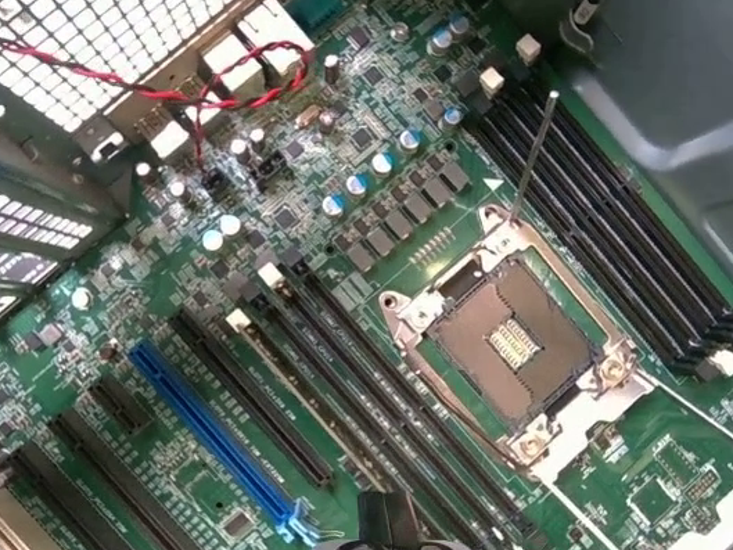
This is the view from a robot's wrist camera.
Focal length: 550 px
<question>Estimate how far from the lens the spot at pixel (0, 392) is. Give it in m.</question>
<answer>0.208 m.</answer>
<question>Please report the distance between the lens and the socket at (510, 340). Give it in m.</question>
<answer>0.230 m.</answer>
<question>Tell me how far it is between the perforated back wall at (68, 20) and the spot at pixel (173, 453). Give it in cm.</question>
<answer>15.7 cm.</answer>
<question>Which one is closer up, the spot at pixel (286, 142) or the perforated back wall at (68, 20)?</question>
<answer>The perforated back wall at (68, 20).</answer>
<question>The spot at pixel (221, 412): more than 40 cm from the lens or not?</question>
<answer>No.</answer>
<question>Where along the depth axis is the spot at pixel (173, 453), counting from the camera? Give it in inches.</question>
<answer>8.5 in.</answer>
